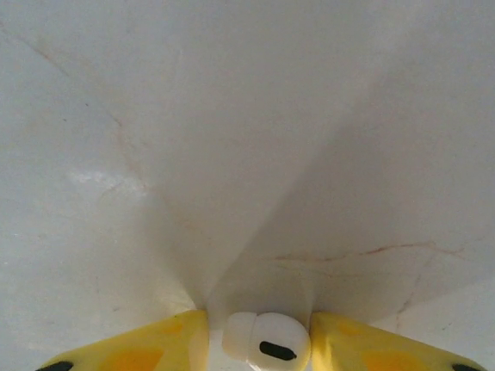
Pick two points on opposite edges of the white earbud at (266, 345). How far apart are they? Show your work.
Real span ~ 1.7 cm
Edge pixels: (243, 360), (302, 324)
Span in pixels = sqrt((302 - 243)**2 + (360 - 324)**2) = 69 px
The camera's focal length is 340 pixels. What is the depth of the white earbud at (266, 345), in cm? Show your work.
Depth = focal length * real span / span in pixels = 340 * 1.7 / 69 = 8.4 cm
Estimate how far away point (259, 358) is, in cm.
8.4
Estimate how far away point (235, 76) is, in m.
0.06
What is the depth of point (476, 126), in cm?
6.4
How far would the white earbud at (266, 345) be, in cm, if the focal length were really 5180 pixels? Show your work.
Depth = focal length * real span / span in pixels = 5180 * 1.7 / 69 = 127.6 cm
